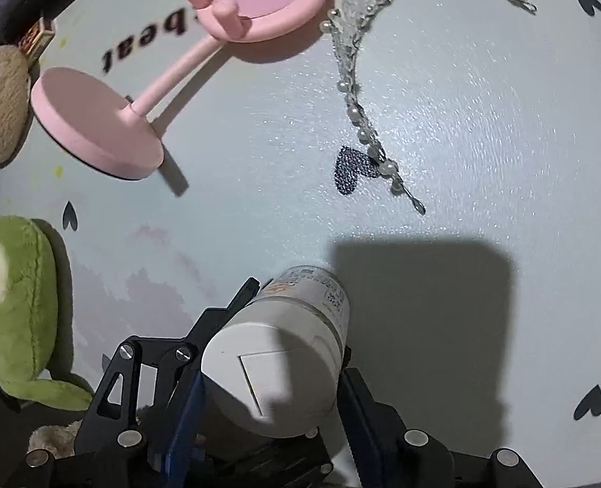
### By how much does the camera's distance to point (381, 360) exceed its distance to point (280, 402) (cm)? Tell me briefly.
Approximately 6.9 centimeters.

### If you stretched a string from point (160, 176) straight to point (413, 91), how long would it be (cm)? Tell me briefly.
Around 16.3 centimeters, point to point.

### Tell me which of point (115, 68) and point (413, 91) sits nearer to the lens. Tell me briefly.
Point (413, 91) is closer.

### how far is it point (115, 68) to point (489, 161)
In cm, please. Tell me briefly.
About 26.7 centimeters, straight-line.

### So is point (142, 142) further from the camera than 8 centimeters, would you say?
Yes.

### Is point (160, 176) set back farther from the camera than point (489, 161)?
Yes.

### Quick check: how far is point (142, 142) from point (381, 360) (cm)? Tell me briefly.
About 18.3 centimeters.

